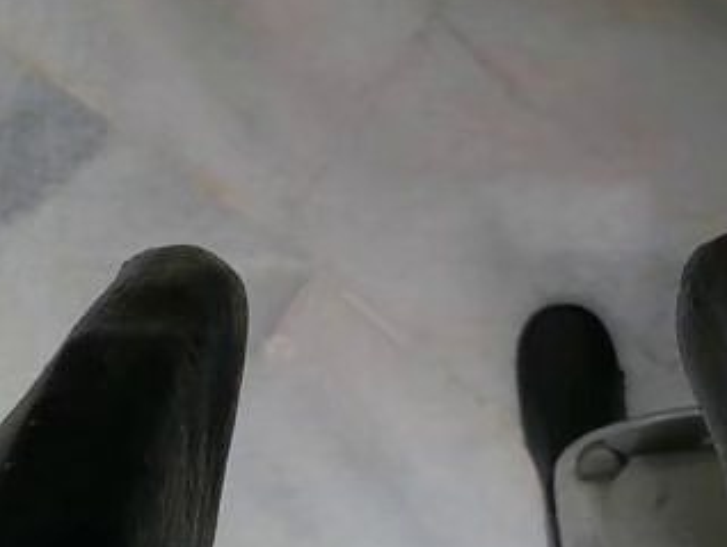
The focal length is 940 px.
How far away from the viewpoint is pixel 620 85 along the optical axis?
64.3cm

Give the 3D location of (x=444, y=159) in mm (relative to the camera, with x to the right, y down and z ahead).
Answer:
(56, -80, 647)

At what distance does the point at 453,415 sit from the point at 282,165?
213 millimetres

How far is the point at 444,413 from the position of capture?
652 millimetres

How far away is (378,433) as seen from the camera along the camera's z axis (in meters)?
0.659

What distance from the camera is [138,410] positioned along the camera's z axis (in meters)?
0.069

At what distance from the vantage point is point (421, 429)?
65.4cm

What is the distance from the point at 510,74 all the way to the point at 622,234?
0.449 ft

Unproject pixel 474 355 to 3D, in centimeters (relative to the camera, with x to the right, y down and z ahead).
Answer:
(7.7, 5.7, 64.8)

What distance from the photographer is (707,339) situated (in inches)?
3.76

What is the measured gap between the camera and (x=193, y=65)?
2.187 ft

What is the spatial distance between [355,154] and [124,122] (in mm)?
169

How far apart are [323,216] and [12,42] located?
10.34 inches

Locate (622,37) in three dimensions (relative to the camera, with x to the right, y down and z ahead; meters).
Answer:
(0.182, -0.166, 0.642)

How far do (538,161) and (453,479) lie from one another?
0.750ft

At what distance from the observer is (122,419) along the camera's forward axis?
67 mm

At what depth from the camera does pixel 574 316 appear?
2.053 feet

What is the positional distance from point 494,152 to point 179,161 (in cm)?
22.5
